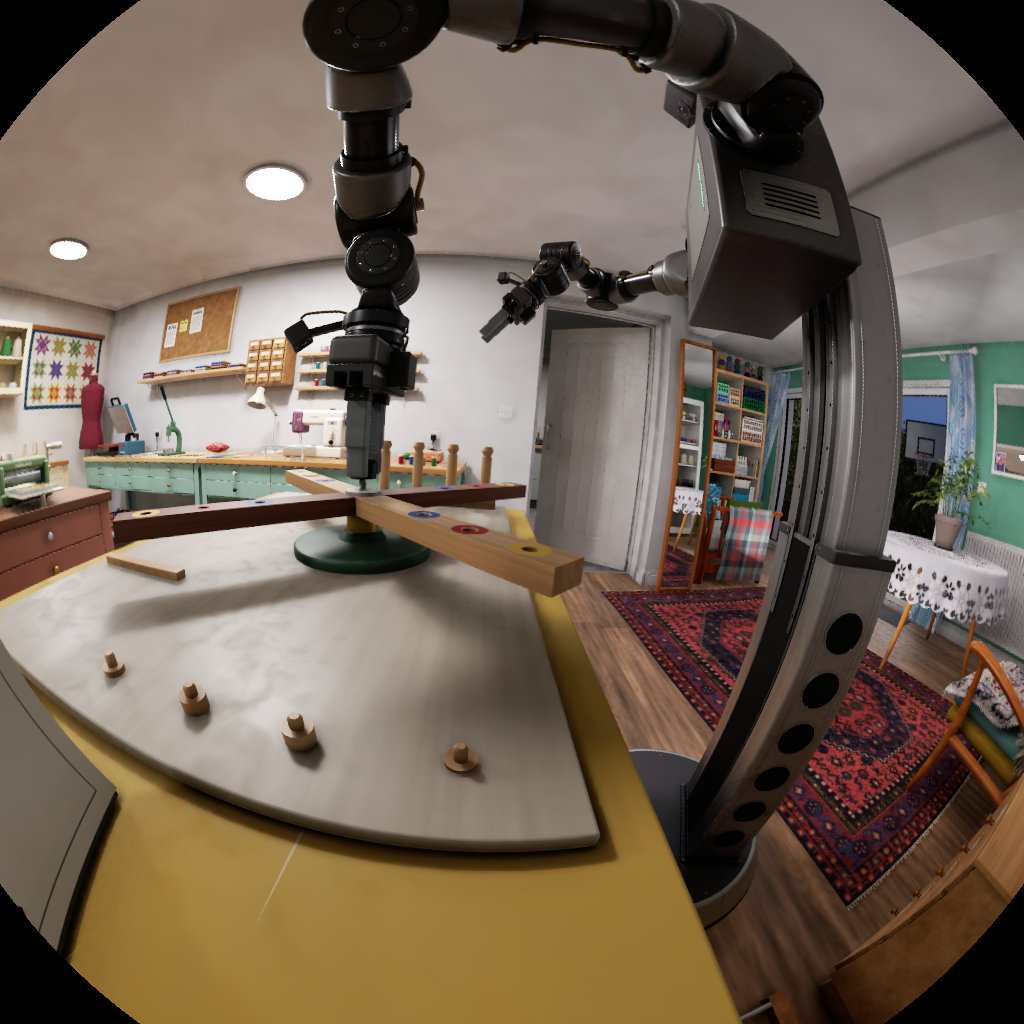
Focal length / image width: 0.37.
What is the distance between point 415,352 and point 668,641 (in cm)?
230.5

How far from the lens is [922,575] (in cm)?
113.4

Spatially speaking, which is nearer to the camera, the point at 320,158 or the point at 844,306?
the point at 844,306

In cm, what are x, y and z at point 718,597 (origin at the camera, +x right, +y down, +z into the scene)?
(154.1, 63.8, 251.4)

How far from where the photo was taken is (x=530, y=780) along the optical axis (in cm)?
12.5

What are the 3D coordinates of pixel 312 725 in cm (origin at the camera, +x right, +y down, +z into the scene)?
(-8.3, 8.9, 12.7)

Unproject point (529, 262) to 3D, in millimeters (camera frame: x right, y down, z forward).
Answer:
(120, -1713, 2234)

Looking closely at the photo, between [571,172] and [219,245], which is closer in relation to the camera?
[571,172]

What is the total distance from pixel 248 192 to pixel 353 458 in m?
2.097

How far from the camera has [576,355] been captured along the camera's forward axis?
3013mm

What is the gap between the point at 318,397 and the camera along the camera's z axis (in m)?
2.335

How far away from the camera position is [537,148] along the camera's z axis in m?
1.068

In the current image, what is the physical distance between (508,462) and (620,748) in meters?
2.395

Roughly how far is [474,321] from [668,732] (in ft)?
8.242

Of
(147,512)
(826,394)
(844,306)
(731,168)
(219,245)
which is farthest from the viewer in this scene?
(219,245)

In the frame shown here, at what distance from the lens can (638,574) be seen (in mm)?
2787

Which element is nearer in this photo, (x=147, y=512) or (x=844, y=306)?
(x=147, y=512)

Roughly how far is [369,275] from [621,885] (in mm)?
446

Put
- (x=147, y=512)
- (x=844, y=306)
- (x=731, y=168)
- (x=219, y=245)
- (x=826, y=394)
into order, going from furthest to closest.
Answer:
(x=219, y=245) > (x=826, y=394) > (x=844, y=306) > (x=731, y=168) > (x=147, y=512)

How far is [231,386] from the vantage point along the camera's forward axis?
2.255m

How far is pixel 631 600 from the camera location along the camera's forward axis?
7.947ft

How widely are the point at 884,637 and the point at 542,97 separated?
3615mm

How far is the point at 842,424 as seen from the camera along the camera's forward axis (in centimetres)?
35.3
